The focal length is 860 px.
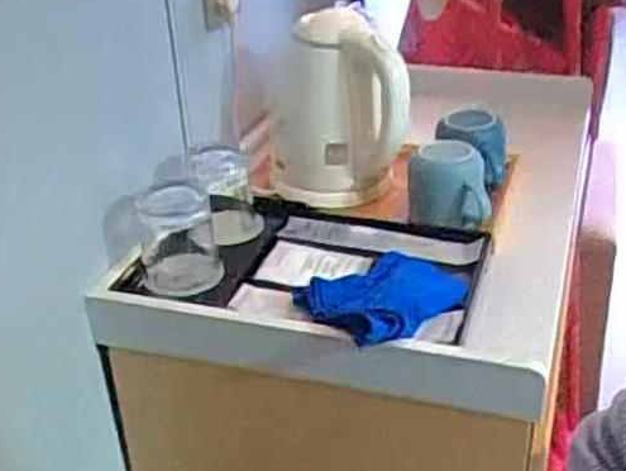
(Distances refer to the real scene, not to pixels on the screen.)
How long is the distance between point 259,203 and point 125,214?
0.15 m

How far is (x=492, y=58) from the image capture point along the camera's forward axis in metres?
1.15

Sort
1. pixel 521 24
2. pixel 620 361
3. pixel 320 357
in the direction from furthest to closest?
pixel 620 361 > pixel 521 24 > pixel 320 357

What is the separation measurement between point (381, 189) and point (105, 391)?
357 millimetres

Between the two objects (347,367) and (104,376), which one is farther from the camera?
(104,376)

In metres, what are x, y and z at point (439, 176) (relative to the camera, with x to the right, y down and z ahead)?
(0.126, -0.059, 0.857)

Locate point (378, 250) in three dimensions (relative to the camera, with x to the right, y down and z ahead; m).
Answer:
(0.063, 0.014, 0.818)

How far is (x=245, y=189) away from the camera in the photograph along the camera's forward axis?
0.84m

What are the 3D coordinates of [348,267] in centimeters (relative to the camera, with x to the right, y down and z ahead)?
(3.4, 3.1, 81.6)

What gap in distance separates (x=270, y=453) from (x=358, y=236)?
21.9 centimetres

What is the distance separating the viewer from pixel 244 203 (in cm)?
86.0

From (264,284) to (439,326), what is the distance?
0.17 meters

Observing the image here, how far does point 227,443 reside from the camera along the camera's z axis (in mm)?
789

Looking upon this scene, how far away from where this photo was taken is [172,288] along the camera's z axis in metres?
0.77

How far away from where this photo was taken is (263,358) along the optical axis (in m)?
0.72

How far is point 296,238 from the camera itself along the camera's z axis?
83.8 centimetres

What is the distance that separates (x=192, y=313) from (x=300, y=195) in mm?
231

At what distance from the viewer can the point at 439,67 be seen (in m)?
1.08

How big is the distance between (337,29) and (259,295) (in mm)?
267

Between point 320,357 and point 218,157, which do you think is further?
point 218,157

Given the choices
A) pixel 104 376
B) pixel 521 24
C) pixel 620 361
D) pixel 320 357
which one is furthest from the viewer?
pixel 620 361

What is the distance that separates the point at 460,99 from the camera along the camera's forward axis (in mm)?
1042
